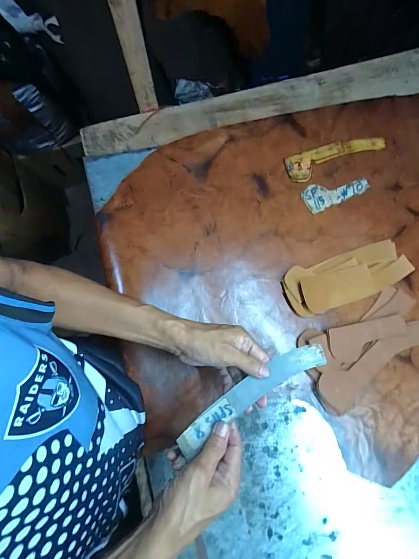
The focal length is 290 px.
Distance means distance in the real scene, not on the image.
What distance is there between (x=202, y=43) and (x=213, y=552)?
1.45m

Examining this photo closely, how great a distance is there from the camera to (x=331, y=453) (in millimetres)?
444

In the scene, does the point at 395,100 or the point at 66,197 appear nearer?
the point at 395,100

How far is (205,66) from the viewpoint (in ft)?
3.96

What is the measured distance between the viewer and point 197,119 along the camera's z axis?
57.6cm

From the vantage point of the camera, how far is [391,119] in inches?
22.54

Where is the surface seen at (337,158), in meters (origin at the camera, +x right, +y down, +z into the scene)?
(0.249, -0.234, 0.557)

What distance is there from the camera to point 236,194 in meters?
0.54

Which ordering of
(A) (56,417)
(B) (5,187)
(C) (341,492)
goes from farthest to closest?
1. (B) (5,187)
2. (C) (341,492)
3. (A) (56,417)

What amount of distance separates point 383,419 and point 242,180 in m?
0.47

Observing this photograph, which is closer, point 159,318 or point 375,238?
point 159,318

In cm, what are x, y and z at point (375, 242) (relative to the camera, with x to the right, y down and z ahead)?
(29.5, -6.5, 51.0)

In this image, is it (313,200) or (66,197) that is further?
(66,197)

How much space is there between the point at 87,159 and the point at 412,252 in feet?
2.04

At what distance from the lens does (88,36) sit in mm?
1009

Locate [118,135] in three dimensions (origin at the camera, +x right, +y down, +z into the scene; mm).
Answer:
(-176, -281, 560)

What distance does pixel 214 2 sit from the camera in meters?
1.04

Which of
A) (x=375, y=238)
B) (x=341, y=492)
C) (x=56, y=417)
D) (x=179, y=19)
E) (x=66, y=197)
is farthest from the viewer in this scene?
(x=66, y=197)

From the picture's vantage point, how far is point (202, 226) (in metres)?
0.52

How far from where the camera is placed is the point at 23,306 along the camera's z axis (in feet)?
0.75

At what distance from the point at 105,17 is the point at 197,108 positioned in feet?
2.85

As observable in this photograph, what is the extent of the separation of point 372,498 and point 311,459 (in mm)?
103

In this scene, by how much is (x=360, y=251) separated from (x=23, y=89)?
4.074ft
